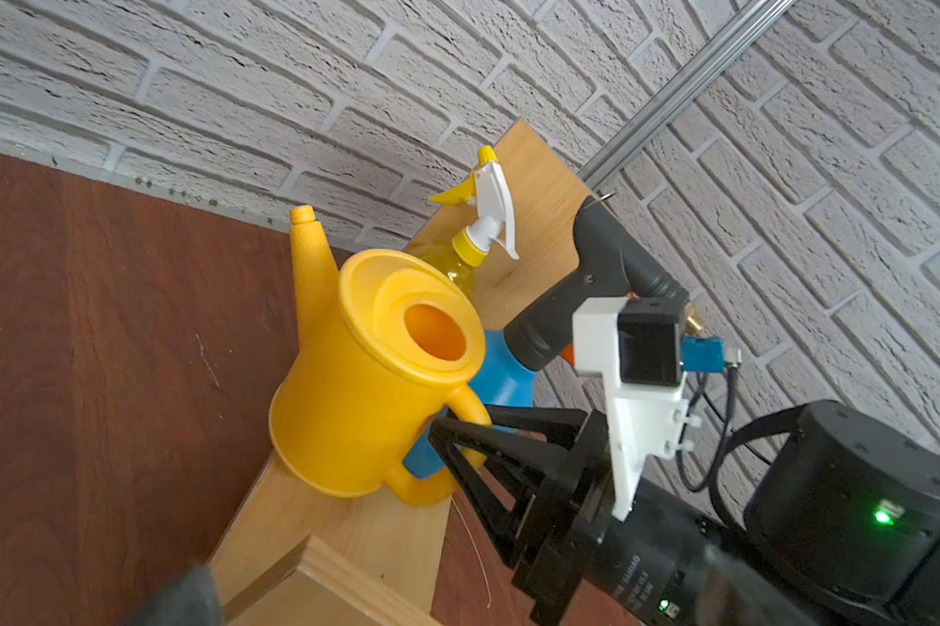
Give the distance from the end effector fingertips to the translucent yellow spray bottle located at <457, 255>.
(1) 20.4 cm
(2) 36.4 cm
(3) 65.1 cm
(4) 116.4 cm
(2)
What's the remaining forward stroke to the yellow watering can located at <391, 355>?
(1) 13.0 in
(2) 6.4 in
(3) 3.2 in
(2)
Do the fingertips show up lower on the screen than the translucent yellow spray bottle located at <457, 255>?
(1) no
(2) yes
(2)
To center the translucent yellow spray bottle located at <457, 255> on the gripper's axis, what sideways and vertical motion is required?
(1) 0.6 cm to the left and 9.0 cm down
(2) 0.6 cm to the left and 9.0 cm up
(1)
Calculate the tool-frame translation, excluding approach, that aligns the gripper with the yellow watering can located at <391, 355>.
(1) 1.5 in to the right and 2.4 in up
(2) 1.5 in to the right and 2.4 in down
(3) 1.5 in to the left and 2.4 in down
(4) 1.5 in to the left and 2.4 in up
(3)
